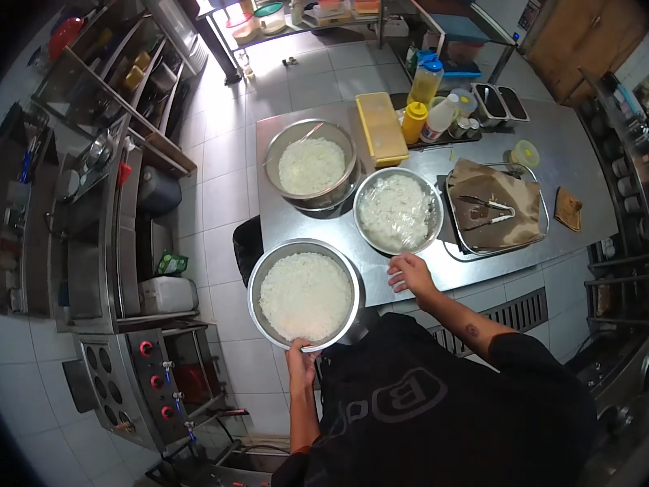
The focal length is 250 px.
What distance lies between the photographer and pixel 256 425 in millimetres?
1418

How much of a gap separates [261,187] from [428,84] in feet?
2.06

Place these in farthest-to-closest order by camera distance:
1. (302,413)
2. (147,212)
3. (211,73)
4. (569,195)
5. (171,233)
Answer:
(211,73) → (171,233) → (147,212) → (569,195) → (302,413)

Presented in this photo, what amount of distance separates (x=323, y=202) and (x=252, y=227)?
0.47 metres

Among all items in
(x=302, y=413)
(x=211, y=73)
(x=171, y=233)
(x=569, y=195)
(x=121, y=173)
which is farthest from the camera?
(x=211, y=73)

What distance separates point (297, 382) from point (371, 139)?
667mm

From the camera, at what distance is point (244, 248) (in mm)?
1100

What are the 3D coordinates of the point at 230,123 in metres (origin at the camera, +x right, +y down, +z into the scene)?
(-0.802, -0.997, 1.794)

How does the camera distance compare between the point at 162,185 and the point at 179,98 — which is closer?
the point at 162,185

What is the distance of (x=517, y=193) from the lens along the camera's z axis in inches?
24.86

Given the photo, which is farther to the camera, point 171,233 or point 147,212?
point 171,233

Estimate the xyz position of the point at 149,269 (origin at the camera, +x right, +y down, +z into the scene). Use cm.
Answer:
(-117.3, 16.8, 134.7)

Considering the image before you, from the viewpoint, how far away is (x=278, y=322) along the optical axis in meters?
0.62

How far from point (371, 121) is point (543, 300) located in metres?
1.77

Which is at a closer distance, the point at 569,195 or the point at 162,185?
the point at 569,195

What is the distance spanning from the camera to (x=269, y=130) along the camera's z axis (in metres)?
0.79

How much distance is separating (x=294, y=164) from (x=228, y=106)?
1722mm

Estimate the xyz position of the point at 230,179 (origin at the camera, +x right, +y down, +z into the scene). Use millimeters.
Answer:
(-711, -480, 1733)

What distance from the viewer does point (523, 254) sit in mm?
624

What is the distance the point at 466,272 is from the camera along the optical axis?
2.293 feet

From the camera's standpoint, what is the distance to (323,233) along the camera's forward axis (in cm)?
72.8

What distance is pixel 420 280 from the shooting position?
0.46 m

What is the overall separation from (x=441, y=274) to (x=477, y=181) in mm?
327
